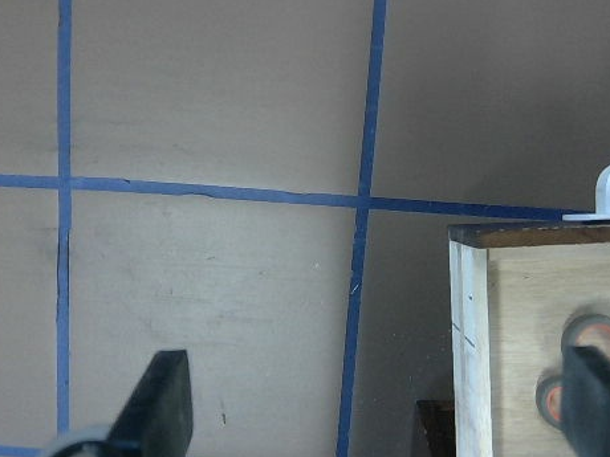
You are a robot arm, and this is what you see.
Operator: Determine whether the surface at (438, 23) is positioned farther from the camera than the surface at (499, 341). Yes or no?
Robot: Yes
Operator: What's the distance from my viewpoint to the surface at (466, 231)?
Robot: Roughly 345 mm
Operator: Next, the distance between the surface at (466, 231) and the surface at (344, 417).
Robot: Roughly 249 mm
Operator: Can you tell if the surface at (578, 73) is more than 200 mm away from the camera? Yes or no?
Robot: Yes
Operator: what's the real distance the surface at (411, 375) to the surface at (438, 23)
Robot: Roughly 286 mm
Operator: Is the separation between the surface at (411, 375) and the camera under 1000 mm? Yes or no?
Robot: Yes
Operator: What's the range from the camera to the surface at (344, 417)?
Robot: Roughly 529 mm
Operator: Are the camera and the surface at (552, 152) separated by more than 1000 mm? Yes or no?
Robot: No
